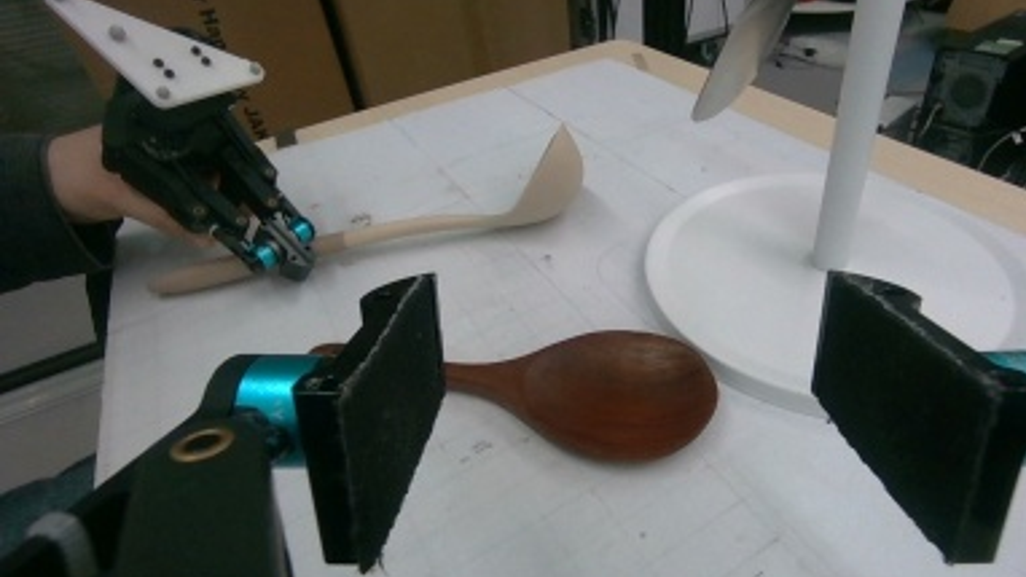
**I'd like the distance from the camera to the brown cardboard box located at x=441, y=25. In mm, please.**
1811 mm.

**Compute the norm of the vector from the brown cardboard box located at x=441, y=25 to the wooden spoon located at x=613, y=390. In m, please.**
1.813 m.

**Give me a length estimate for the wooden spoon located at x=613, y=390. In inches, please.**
4.5 in.

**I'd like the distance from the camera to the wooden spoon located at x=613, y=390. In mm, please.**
276 mm.

